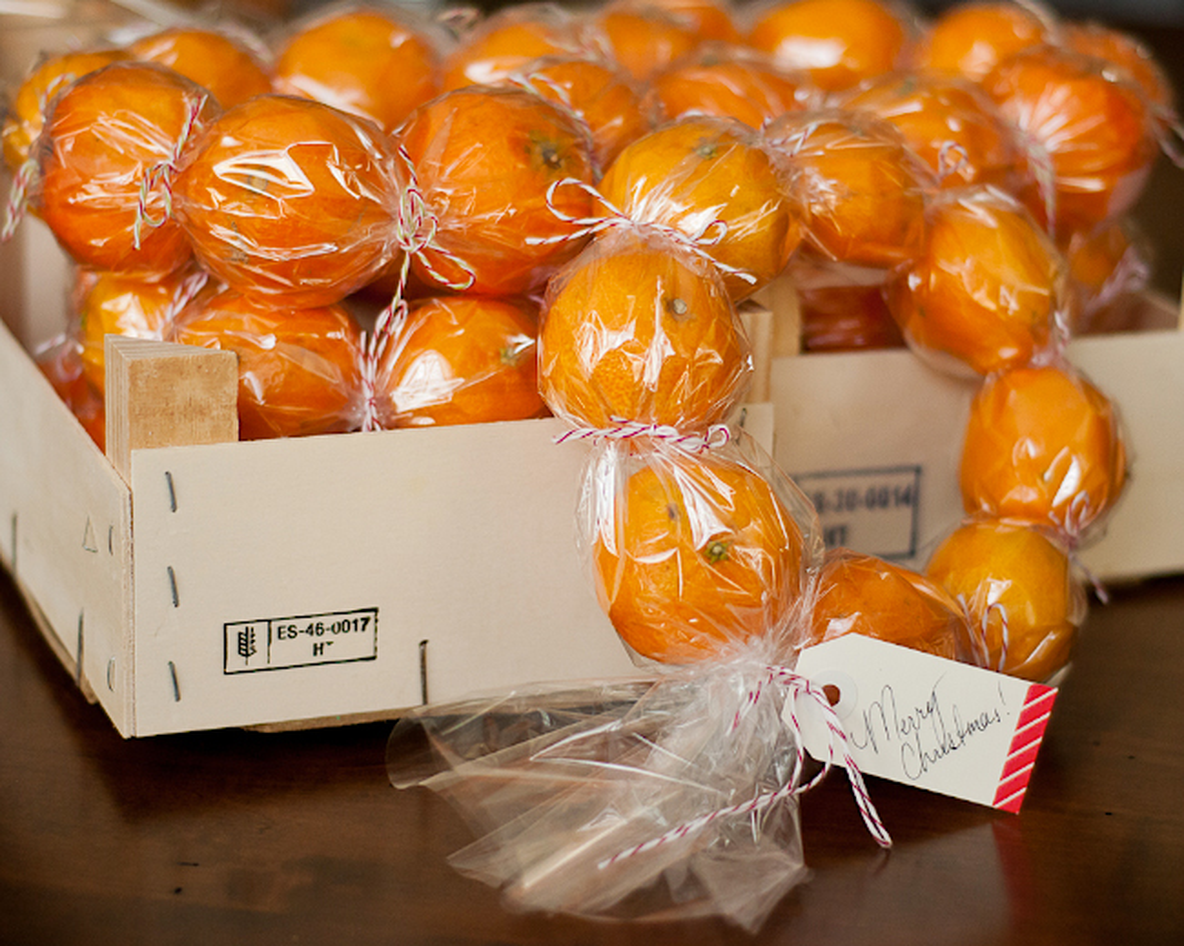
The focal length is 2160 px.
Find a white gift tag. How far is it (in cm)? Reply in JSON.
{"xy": [928, 719], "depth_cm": 62.9}
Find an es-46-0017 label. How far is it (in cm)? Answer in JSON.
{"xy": [301, 640], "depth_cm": 65.9}
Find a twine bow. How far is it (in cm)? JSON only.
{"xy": [795, 777], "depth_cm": 62.6}
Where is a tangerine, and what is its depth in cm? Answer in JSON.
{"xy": [290, 201], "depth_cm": 63.1}
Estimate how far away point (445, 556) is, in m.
0.665
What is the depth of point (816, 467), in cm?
75.2
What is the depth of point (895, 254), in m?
0.704
